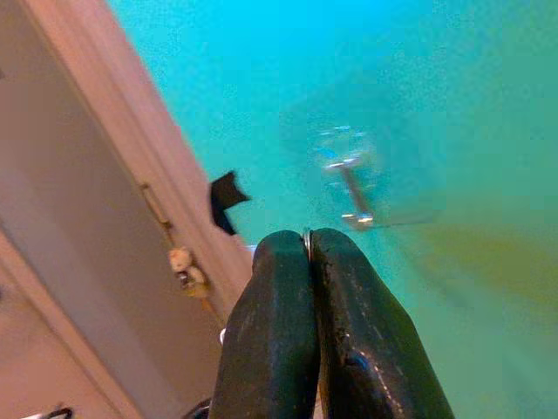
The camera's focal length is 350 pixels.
Is the spot at pixel x=409, y=115 nearer the camera than the spot at pixel x=375, y=282, or is it the reverse?
[A] the spot at pixel x=375, y=282 [B] the spot at pixel x=409, y=115
Answer:
[A] the spot at pixel x=375, y=282
What's the camera's distance to the spot at pixel x=318, y=297?
[A] 4.9 cm [B] 7.2 cm
Answer:
[B] 7.2 cm
Looking at this photo, is the spot at pixel x=271, y=346 farther from the camera than the spot at pixel x=349, y=248?
[A] Yes [B] No
Answer:
[B] No
From where this photo was taken, how far away is the spot at pixel x=390, y=248?
[A] 46.2 cm [B] 6.5 cm [C] 24.0 cm [D] 12.5 cm
Answer:
[D] 12.5 cm
I want to know how far the spot at pixel x=349, y=248 is from the spot at pixel x=390, y=248.
[A] 5.3 cm [B] 9.0 cm
Answer:
[A] 5.3 cm
Can you tell how far the spot at pixel x=393, y=322 is from the camera?
[A] 6.2 cm [B] 4.0 cm
Answer:
[A] 6.2 cm
What is the Euclidean distance between the spot at pixel x=393, y=322 and the spot at pixel x=271, y=346?
[A] 1.0 cm [B] 4.7 cm [C] 2.2 cm
Answer:
[C] 2.2 cm
Tell me the distance between the spot at pixel x=318, y=297 and the spot at pixel x=375, y=282. Measure in centimeters.
Answer:
1.2 cm
